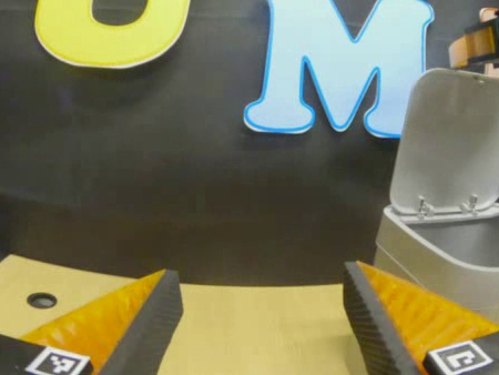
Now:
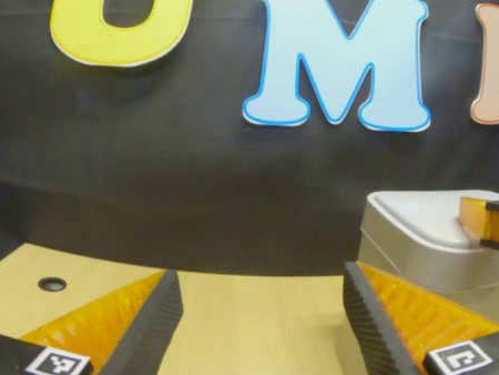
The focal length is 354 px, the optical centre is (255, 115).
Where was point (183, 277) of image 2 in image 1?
[182, 284]
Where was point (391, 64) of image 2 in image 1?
[397, 69]
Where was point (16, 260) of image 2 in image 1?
[3, 273]
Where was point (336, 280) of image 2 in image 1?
[338, 286]
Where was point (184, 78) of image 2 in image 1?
[181, 81]
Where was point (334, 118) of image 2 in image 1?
[339, 125]
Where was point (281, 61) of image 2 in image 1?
[284, 64]
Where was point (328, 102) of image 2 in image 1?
[334, 108]
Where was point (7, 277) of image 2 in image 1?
out of view
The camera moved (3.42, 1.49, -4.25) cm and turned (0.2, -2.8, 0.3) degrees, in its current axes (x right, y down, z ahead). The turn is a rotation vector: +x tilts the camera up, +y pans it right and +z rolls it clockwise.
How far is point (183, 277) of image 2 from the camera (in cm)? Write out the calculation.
Same point in image 1: (182, 284)
Lens distortion: too large to triangulate
Depth by eye ≈ 65.6 cm
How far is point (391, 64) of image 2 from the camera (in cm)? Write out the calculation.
Same point in image 1: (397, 69)
Lens distortion: too large to triangulate
Depth by eye ≈ 69.8 cm
